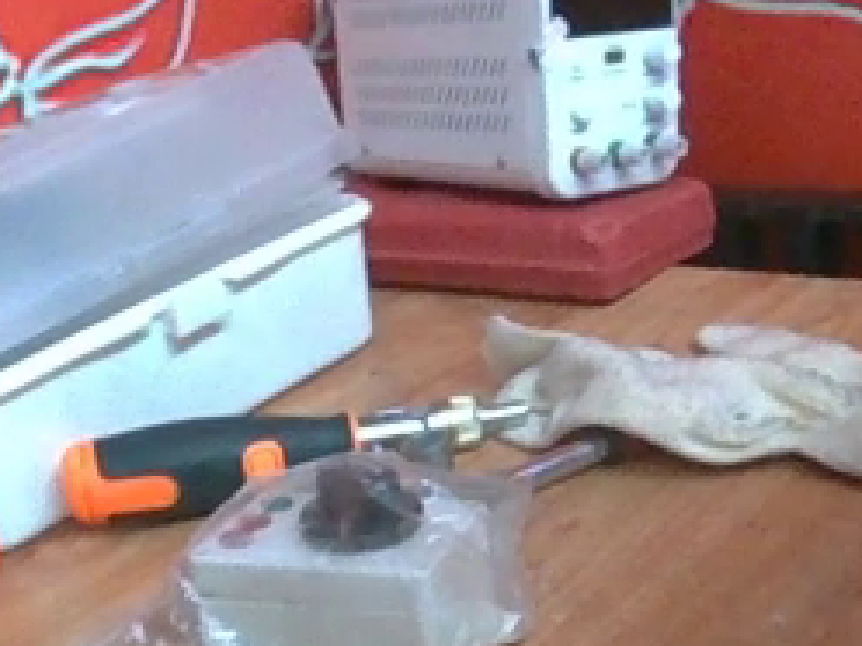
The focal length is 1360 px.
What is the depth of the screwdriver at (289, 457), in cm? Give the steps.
True size ≈ 16.9 cm
Edge pixels: (64, 483), (486, 436)
Size in the image = sqrt((486 - 64)^2 + (483 - 436)^2) = 425 px
Depth = focal length * true size / size in the image = 1360 * 16.9 / 425 = 54.1 cm
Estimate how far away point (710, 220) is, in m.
0.735
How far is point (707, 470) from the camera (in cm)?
50.6
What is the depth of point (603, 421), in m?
0.508
